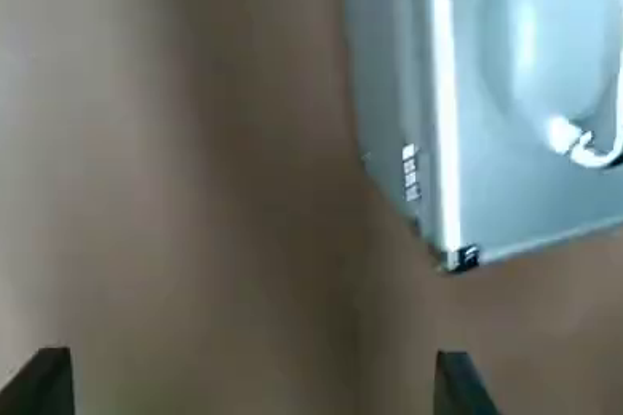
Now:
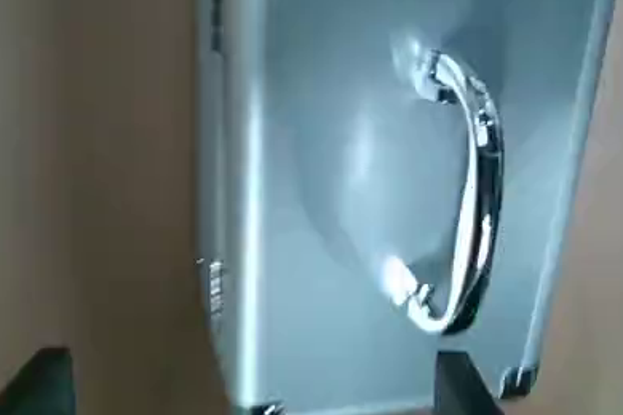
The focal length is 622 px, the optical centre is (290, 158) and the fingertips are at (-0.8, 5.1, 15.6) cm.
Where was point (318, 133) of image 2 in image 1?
[492, 28]
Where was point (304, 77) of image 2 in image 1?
out of view
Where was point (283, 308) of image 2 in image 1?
[475, 170]
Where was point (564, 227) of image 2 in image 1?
out of view
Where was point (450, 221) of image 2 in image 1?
[601, 78]
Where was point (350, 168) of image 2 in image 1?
[518, 51]
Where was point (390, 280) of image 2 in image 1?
[554, 134]
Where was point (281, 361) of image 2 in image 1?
[477, 212]
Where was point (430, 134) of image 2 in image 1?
[578, 12]
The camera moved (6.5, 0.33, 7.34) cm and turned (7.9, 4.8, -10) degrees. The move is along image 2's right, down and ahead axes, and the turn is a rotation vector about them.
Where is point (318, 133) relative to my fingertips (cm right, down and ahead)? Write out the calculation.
In image 1: (492, 28)
Lens distortion: small
Without the rotation = (492, 28) rotated by (-7.9, -4.8, 10) degrees = (445, 148)
Shift in x = 445 − 318 = 127 px
Pixels from centre = 445 − 290 = 155 px
Depth = (focal length × move right − pixels from centre × move ahead) / shift = (622 × 6.5 − 155 × 7.34) / 127 = (4043 − 1137.7) / 127 = 2905.3 / 127 = 22.9 cm
Right of the camera = (x − centre x) × depth / focal length = (318 − 290) × 22.9 / 622 = 1.0 cm
Down from the camera = (y − centre y) × depth / focal length = (133 − 158) × 22.9 / 622 = -0.9 cm
From the fingertips = (right, down, depth) − fingertips = (1.0, -0.9, 22.9) − (-0.8, 5.1, 15.6) = (1.8, -6.0, 7.3) cm
If I closed now, would that point be between the fingertips? no
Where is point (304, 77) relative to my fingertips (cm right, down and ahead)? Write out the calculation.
In image 1: out of view, so can't triangulate
Estimated depth ≈ 21.9 cm
Right of the camera = (x − centre x) × depth / focal length = (304 − 290) × 21.9 / 622 = 0.5 cm
Down from the camera = (y − centre y) × depth / focal length = (77 − 158) × 21.9 / 622 = -2.9 cm
From the fingertips = (right, down, depth) − fingertips = (0.5, -2.9, 21.9) − (-0.8, 5.1, 15.6) = (1.3, -8.0, 6.3) cm
If I closed now, would that point be between the fingertips? no
